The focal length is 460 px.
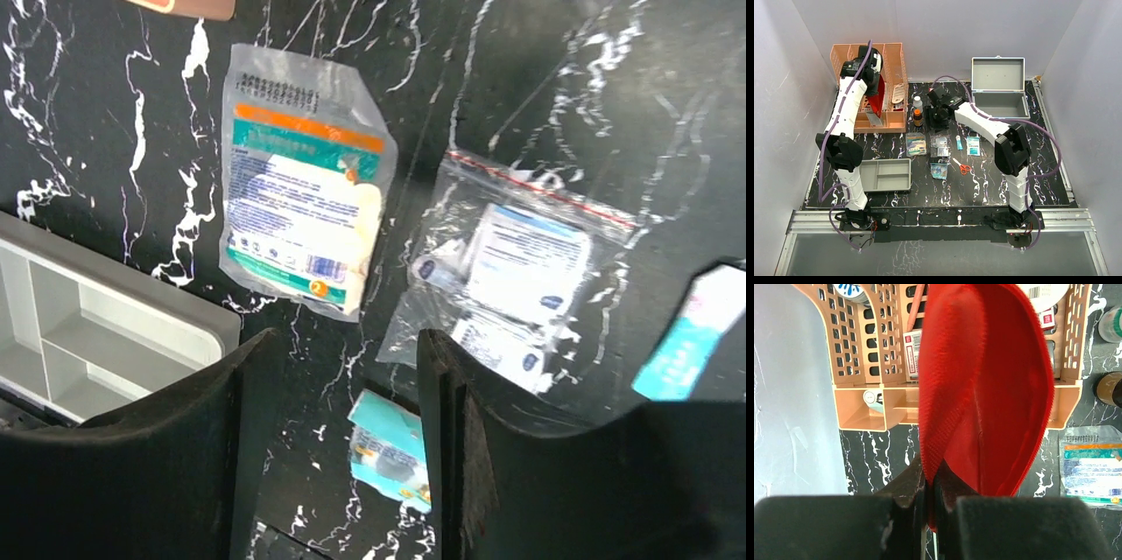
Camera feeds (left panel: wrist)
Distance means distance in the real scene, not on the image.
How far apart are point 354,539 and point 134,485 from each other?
35.3cm

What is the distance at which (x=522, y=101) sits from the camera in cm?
19.6

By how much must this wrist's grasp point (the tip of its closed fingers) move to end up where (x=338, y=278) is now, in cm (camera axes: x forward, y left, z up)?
(9.6, 1.1, 2.0)

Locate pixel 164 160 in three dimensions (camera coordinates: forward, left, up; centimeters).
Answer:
(27.0, 12.4, 7.3)

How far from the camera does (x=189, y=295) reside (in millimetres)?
304

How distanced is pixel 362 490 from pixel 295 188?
0.222 m

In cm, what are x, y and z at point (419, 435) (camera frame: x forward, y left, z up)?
(27.4, -2.7, -9.0)

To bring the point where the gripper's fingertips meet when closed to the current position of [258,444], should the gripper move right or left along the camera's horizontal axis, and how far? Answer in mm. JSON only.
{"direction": "left", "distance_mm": 21}

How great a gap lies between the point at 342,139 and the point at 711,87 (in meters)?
0.153

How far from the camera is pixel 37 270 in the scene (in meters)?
0.304

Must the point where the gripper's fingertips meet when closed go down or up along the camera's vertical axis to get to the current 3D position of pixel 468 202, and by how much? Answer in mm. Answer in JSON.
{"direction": "up", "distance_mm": 56}

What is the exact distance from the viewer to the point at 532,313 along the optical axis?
22.4 cm

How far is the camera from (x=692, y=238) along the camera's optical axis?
0.641ft

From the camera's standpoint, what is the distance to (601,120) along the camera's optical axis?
189mm

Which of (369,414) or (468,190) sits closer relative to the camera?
(468,190)

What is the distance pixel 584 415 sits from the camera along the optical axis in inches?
9.75

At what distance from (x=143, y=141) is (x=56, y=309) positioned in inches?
6.00

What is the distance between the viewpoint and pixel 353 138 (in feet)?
0.737

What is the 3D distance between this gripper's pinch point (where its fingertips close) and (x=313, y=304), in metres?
0.117

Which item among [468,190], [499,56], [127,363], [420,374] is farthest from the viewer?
[127,363]

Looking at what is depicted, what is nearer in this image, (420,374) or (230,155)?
(420,374)

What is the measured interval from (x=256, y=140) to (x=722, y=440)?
0.243 metres

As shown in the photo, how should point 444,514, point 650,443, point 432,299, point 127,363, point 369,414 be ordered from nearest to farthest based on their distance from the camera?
point 650,443 < point 444,514 < point 432,299 < point 369,414 < point 127,363

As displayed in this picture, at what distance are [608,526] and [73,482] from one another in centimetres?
5.4

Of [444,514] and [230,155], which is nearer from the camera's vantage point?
[444,514]

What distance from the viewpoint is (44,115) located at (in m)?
0.286

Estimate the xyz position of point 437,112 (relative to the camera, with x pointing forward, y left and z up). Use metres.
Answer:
(0.209, -0.029, 0.079)
